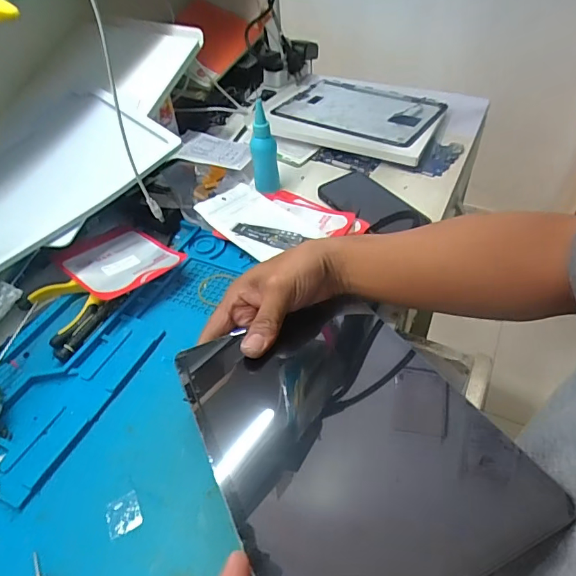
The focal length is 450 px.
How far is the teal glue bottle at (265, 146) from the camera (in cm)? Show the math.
Endpoints: (257, 98), (269, 194)
True size ~ 12.7 cm
Apparent size = sqrt((269 - 257)**2 + (194 - 98)**2) = 97 px
Distance from the camera = focal length * true size / apparent size = 450 * 12.7 / 97 = 58.9 cm
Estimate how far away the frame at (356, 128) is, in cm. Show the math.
Endpoints: (279, 100), (433, 136)
True size ~ 25.6 cm
Apparent size = sqrt((433 - 279)**2 + (136 - 100)**2) = 158 px
Distance from the camera = focal length * true size / apparent size = 450 * 25.6 / 158 = 72.9 cm
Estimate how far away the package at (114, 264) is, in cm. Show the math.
Endpoints: (84, 289), (184, 253)
True size ~ 12.3 cm
Apparent size = sqrt((184 - 84)**2 + (289 - 253)**2) = 106 px
Distance from the camera = focal length * true size / apparent size = 450 * 12.3 / 106 = 52.2 cm
